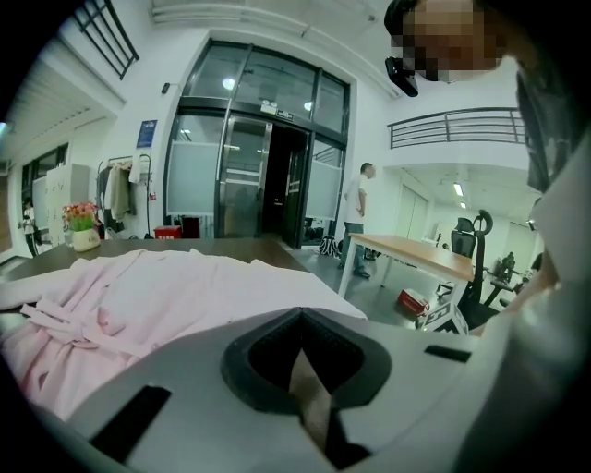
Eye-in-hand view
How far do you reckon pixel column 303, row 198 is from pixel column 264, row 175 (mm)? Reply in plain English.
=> The distance separating pixel column 303, row 198 and pixel column 264, row 175 is roughly 882 mm.
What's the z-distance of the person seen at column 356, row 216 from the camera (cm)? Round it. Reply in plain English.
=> The person seen at column 356, row 216 is at a depth of 198 cm.
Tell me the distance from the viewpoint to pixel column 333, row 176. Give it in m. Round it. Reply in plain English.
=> Pixel column 333, row 176 is at a depth of 3.02 m.
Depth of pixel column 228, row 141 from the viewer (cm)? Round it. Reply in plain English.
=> In this image, the depth of pixel column 228, row 141 is roughly 197 cm.
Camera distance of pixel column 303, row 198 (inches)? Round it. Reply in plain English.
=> Pixel column 303, row 198 sits 109 in from the camera.
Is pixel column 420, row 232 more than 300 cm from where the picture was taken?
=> yes
